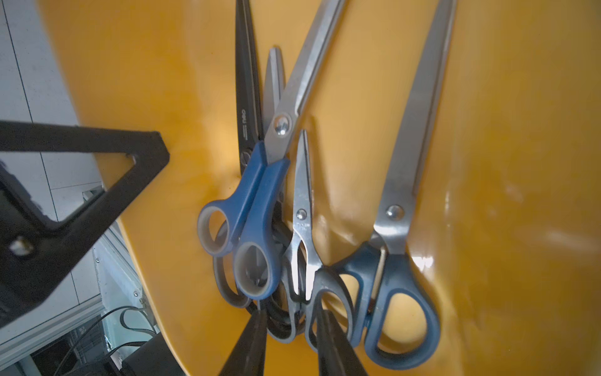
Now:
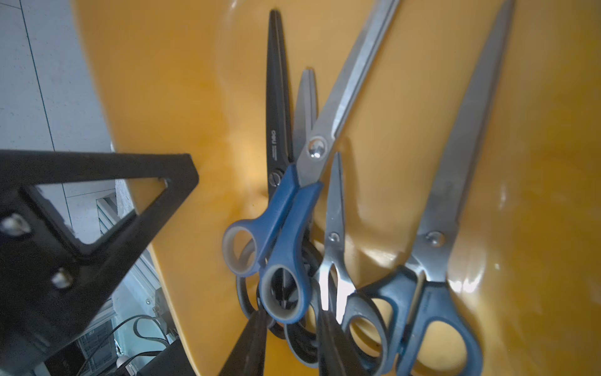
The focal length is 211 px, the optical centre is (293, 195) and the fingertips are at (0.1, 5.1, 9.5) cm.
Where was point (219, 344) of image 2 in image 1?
[199, 324]
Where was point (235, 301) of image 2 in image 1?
[212, 282]
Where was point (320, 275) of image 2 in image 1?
[290, 252]
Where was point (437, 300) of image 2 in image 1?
[398, 273]
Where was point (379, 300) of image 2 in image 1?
[346, 275]
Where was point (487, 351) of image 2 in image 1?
[444, 320]
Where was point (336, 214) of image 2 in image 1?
[302, 191]
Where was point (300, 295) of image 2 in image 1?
[269, 270]
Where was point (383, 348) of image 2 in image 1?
[349, 321]
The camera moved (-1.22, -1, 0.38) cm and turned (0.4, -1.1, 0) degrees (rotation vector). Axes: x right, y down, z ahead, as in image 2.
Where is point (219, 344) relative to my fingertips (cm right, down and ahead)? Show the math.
In image 1: (199, 324)
Lens distortion: small
With the camera's turn undone = (199, 324) rotated by (-0.4, 1.1, 0) degrees = (203, 325)
Parallax in y = 325 - 344 = -19 px
Pixels from centre = 325 - 195 = 130 px
Depth = (focal length * move down - pixels from centre * move ahead) / parallax = (211 * (-1) - 130 * 0.38) / (-19) = (-211 - 49.4) / (-19) = -260.4 / (-19) = 13.7 cm
Right of the camera ≈ -4.8 cm
Down from the camera ≈ 9.0 cm
Offset = (right, down, depth) - fingertips = (-4.8, 9.0, 13.7) - (0.1, 5.1, 9.5) = (-4.9, 3.9, 4.2) cm
Between the fingers? no
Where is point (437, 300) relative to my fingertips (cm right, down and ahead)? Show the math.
In image 1: (398, 273)
Lens distortion: small
With the camera's turn undone = (398, 273) rotated by (-0.4, 1.1, 0) degrees = (403, 275)
Parallax in x = 403 - 437 = -34 px
Pixels from centre = 403 - 293 = 110 px
Depth = (focal length * move right - pixels from centre * move ahead) / parallax = (211 * (-1.22) - 110 * 0.38) / (-34) = (-257.42 - 41.8) / (-34) = -299.22 / (-34) = 8.8 cm
Right of the camera ≈ 6.0 cm
Down from the camera ≈ 4.1 cm
Offset = (right, down, depth) - fingertips = (6.0, 4.1, 8.8) - (0.1, 5.1, 9.5) = (5.9, -1.0, -0.7) cm
Between the fingers? no
